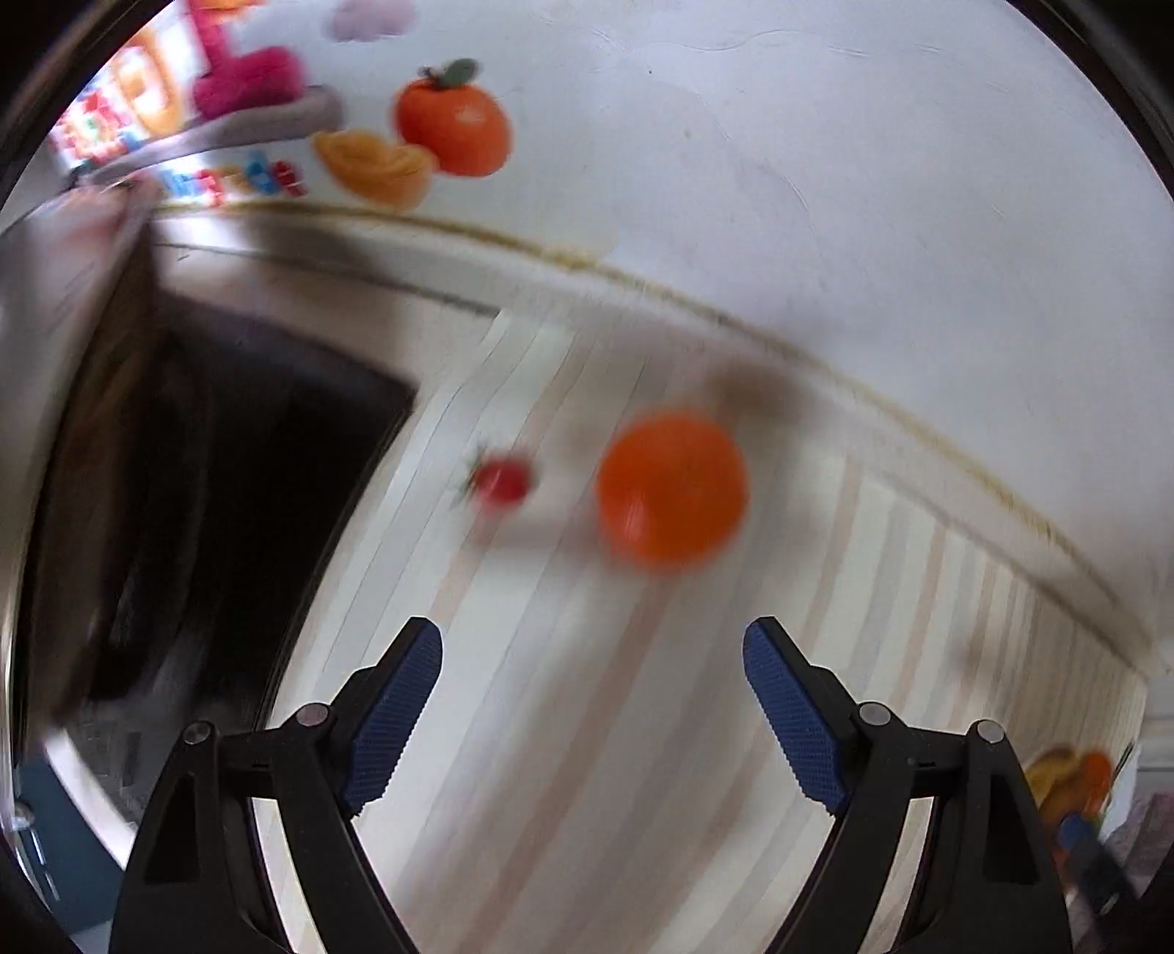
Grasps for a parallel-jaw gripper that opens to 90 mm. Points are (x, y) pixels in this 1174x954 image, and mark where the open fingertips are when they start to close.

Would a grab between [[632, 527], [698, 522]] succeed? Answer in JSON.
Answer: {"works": false, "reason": "too_narrow"}

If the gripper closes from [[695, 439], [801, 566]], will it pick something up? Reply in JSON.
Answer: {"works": false, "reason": "finger_hits_object"}

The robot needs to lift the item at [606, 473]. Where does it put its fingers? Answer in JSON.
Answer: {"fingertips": [[593, 441], [729, 558]]}

